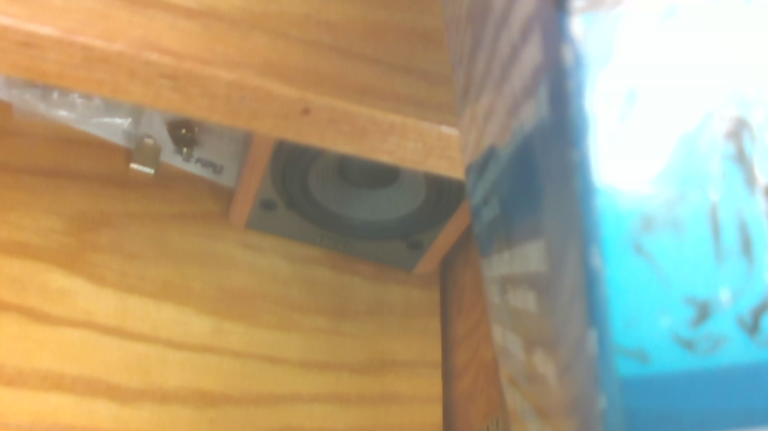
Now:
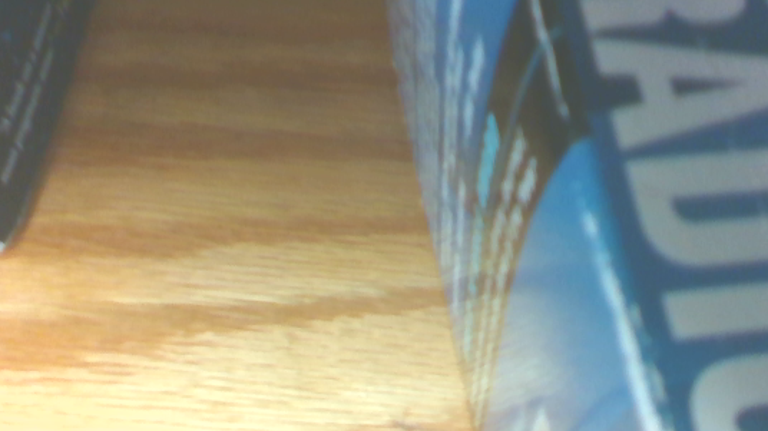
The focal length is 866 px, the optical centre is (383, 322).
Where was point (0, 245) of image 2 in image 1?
out of view
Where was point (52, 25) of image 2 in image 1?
out of view
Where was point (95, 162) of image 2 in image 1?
out of view
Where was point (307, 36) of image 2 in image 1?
out of view
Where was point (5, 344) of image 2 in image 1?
out of view
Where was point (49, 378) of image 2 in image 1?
out of view
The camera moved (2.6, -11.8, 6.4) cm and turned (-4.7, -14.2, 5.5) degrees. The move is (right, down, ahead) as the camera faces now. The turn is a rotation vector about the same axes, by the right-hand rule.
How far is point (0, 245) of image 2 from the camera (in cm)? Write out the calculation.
In image 1: out of view, so can't triangulate
Estimated depth ~ 16.4 cm
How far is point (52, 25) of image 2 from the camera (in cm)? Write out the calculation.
In image 1: out of view, so can't triangulate
Estimated depth ~ 17.8 cm
